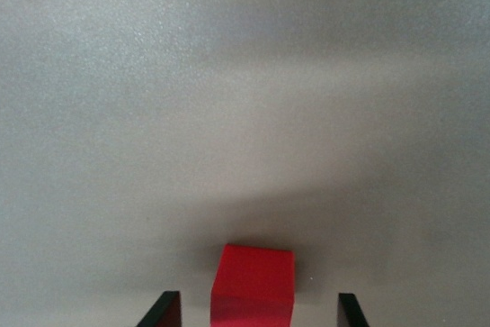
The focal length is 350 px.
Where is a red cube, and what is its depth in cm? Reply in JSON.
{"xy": [253, 289], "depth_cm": 14.6}
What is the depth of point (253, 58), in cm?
13.3
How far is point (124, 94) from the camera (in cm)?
14.1
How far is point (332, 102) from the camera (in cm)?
13.9
